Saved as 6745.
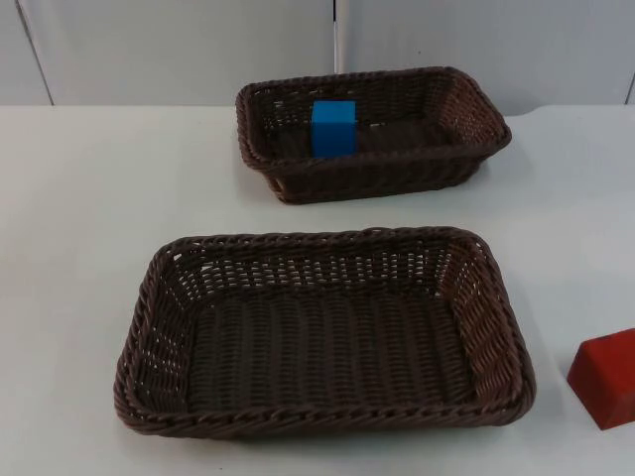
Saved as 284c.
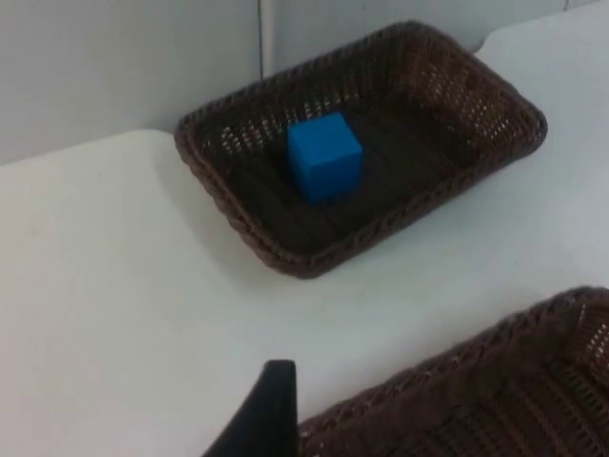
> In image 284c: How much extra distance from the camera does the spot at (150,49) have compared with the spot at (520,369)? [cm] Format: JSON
{"answer_cm": 7.8}
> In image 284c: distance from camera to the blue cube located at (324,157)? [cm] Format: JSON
{"answer_cm": 48.4}
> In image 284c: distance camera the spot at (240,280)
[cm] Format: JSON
{"answer_cm": 49.5}
